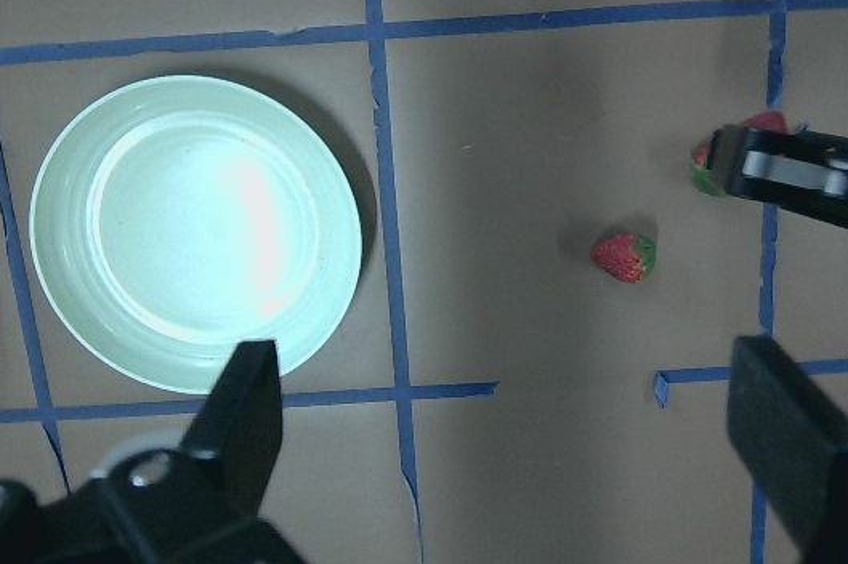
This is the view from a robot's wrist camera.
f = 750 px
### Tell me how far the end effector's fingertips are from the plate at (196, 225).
About 35.2 cm.

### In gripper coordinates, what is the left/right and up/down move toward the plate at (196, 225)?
17.6 cm left, 5.4 cm down.

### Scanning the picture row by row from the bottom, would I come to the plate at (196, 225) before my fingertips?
No.

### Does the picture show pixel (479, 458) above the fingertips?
No.

